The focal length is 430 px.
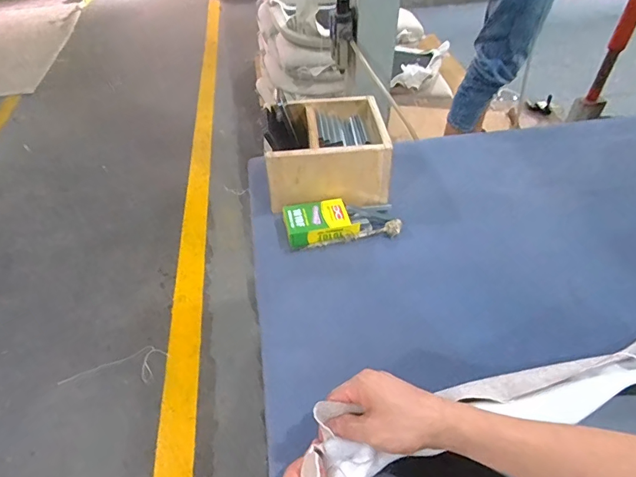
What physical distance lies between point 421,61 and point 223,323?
5.656ft

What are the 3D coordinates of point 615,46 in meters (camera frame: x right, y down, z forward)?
(1.007, -0.653, 1.524)

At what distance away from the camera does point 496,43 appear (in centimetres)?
124.9

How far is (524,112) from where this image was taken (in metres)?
1.94

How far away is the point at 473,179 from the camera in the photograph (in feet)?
3.00

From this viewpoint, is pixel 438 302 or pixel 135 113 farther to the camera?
pixel 135 113

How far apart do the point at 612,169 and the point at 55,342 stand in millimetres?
1729

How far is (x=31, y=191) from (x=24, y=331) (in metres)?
0.84

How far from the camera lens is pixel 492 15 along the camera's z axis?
47.79 inches

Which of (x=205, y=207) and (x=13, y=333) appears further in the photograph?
(x=205, y=207)

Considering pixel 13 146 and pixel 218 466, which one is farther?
pixel 13 146

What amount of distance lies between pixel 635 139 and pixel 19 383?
1.86 meters

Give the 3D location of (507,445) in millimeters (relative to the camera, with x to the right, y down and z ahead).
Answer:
(162, 178, 379)

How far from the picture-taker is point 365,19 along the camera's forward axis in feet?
4.11

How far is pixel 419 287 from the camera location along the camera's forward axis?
683mm

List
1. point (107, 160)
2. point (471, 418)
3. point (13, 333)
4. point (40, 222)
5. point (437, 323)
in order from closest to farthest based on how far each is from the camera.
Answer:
1. point (471, 418)
2. point (437, 323)
3. point (13, 333)
4. point (40, 222)
5. point (107, 160)

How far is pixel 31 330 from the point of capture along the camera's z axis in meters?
1.54

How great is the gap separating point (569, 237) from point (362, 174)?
0.37 m

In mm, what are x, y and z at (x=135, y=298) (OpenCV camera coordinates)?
(-699, 231, 1604)

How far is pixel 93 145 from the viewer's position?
2353mm

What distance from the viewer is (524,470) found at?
37.1 centimetres

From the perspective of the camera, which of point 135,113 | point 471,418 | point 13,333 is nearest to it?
point 471,418

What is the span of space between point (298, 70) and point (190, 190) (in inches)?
30.11
